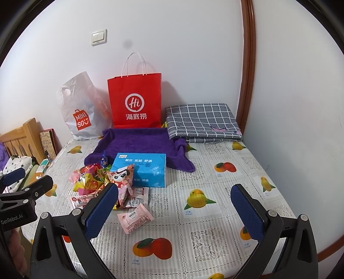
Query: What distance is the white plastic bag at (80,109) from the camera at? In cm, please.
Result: 47 cm
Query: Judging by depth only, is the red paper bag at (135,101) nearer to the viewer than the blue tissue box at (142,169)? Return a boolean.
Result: false
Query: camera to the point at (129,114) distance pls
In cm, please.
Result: 56 cm
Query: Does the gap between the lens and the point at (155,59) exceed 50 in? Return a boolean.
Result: false
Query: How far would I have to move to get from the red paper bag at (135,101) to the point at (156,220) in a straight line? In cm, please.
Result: 46 cm
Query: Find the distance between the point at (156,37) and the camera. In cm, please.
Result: 48 cm
